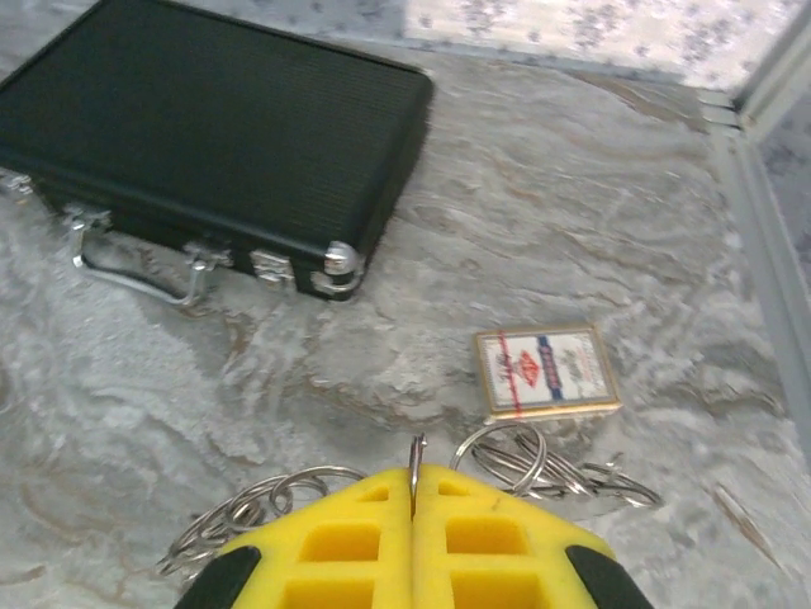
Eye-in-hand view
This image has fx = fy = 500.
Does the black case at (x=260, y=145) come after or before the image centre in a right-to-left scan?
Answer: After.
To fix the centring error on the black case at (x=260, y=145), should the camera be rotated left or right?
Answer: Left.
